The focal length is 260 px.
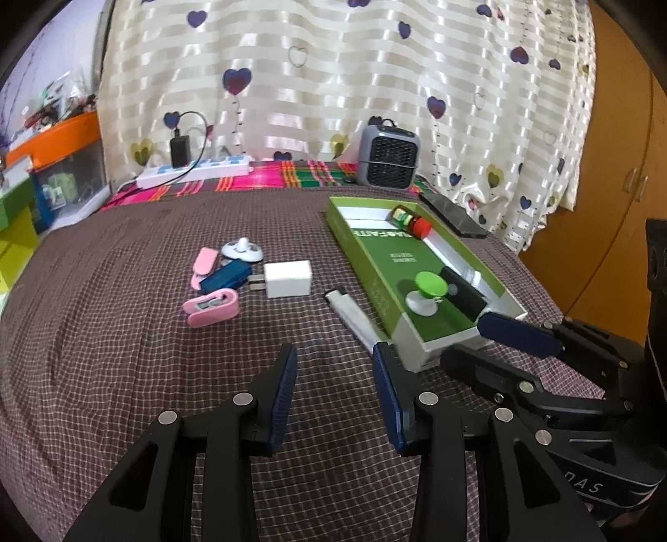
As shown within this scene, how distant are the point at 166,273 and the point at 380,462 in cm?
26.1

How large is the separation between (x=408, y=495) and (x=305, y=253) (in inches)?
9.94

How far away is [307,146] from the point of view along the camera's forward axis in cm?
54.7

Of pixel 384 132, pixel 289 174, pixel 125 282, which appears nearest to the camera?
pixel 125 282

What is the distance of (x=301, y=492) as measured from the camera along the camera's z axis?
0.115 meters

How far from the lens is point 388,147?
1.337ft

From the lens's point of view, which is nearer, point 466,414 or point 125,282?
point 466,414

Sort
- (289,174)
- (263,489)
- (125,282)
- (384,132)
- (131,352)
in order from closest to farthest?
1. (263,489)
2. (131,352)
3. (125,282)
4. (384,132)
5. (289,174)

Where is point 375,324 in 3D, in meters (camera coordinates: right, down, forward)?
(0.037, 0.035, 0.218)

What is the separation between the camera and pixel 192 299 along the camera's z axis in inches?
7.66

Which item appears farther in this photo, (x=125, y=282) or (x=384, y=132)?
(x=384, y=132)

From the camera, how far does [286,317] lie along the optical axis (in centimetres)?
21.7

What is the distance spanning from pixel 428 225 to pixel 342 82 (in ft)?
1.309

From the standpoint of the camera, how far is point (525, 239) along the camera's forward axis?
0.759m

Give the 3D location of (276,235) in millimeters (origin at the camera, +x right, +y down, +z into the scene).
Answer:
(-70, -59, 309)

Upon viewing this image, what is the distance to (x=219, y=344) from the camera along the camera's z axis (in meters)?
0.186

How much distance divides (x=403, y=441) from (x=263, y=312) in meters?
0.175

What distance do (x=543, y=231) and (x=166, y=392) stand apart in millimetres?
1140

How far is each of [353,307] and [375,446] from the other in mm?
118

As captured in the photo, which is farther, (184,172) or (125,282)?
(184,172)

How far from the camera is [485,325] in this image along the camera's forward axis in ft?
0.470

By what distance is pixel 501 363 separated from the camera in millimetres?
96

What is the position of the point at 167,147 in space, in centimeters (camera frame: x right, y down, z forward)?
(-39.2, -32.2, 45.3)
